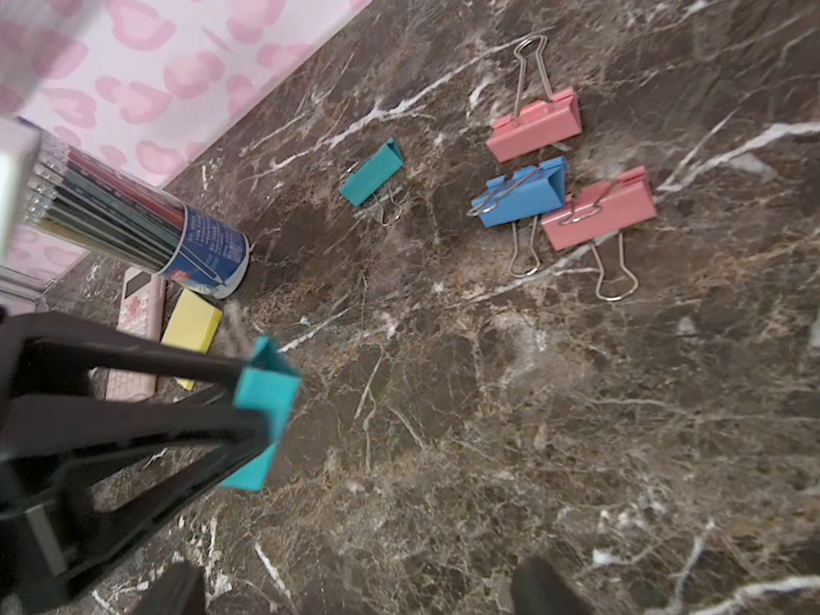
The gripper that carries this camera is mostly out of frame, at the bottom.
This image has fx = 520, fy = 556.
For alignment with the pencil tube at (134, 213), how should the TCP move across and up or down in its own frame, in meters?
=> Move the gripper 0.175 meters to the left and 0.045 meters down.
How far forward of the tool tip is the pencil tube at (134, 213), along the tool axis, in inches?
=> Around 13.2 inches forward.
